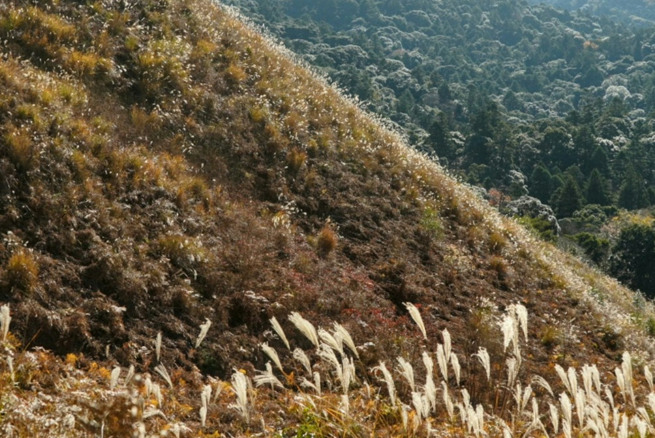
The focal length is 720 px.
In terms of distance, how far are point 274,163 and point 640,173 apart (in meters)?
70.1

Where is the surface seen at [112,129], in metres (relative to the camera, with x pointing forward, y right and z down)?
(10.23, -3.04, -1.28)

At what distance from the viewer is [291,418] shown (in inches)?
248

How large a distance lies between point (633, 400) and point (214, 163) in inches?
315

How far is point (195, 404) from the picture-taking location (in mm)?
6619

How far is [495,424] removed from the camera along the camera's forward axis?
4.38 m

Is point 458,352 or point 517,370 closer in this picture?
point 517,370

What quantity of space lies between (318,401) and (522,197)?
57.1 metres

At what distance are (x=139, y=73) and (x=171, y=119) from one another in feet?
3.82

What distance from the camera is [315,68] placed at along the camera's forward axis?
18856mm

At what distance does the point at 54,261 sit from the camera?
7.67 metres

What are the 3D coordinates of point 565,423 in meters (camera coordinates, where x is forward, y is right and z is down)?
(3.85, 1.27, 1.09)

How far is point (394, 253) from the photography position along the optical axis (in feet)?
36.4

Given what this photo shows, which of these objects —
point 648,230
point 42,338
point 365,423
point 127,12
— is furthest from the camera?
point 648,230

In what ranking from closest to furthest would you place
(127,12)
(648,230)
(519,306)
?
(519,306) → (127,12) → (648,230)

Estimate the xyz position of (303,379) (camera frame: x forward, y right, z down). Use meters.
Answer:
(4.38, -0.14, 0.96)

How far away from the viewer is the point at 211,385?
6.76m

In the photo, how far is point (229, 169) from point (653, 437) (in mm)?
7516

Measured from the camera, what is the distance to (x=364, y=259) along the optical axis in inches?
420

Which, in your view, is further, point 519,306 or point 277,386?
point 277,386

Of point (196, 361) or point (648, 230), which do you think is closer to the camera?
point (196, 361)

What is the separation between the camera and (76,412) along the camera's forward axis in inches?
140

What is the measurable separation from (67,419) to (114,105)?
8.02 metres
